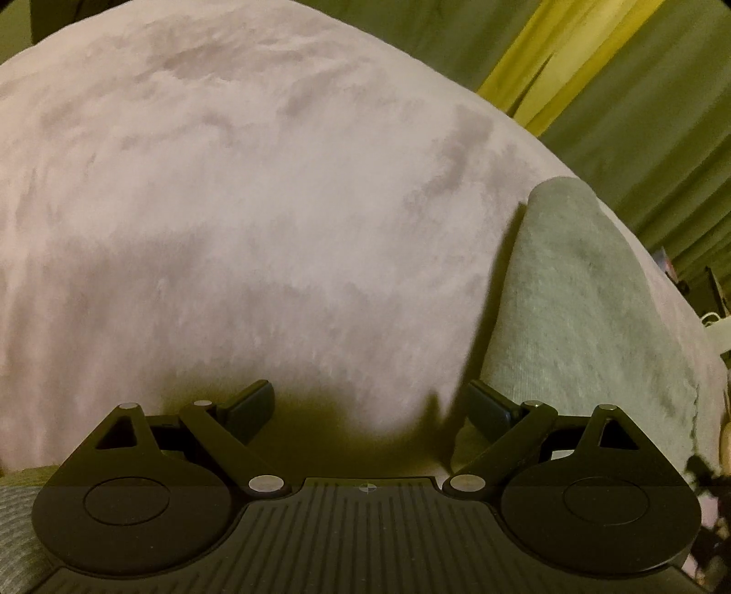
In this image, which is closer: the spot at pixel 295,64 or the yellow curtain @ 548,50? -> The spot at pixel 295,64, by the look of it.
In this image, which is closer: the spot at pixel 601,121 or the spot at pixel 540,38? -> The spot at pixel 540,38, by the look of it.
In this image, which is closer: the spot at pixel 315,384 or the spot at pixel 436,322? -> The spot at pixel 315,384, by the look of it.
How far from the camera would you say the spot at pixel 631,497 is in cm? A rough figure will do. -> 5 cm from the camera.
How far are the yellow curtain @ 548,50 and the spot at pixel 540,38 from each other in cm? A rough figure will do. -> That's roughly 5 cm.
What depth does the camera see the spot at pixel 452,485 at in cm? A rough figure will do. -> The camera is 6 cm from the spot at pixel 452,485.
